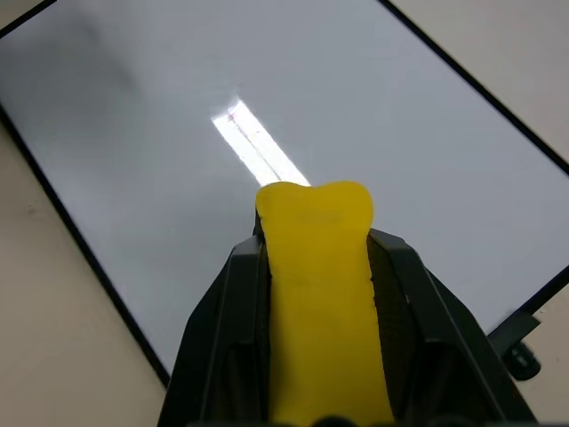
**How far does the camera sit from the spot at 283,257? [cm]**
8.9cm

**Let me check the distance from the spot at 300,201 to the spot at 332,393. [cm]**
4.8cm

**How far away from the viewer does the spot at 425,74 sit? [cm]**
18.2cm

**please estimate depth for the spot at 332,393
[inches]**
2.9in

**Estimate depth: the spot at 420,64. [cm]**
18.3cm

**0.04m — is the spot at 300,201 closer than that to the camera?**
No

